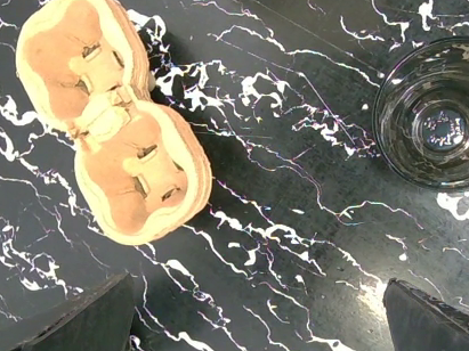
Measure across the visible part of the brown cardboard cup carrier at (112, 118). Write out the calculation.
True size ~ 21.7 cm
Opposite edges: (48, 2), (173, 228)
Size in pixels = sqrt((173 - 48)**2 + (228 - 2)**2) = 258 px
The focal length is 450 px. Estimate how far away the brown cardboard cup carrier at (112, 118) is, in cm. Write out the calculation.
Distance = focal length * true size / size in pixels = 450 * 21.7 / 258 = 37.8 cm
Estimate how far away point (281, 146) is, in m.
0.39
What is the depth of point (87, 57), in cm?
40.6
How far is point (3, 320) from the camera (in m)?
0.53
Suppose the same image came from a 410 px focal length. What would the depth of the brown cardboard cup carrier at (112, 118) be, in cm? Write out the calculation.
Distance = focal length * true size / size in pixels = 410 * 21.7 / 258 = 34.5 cm
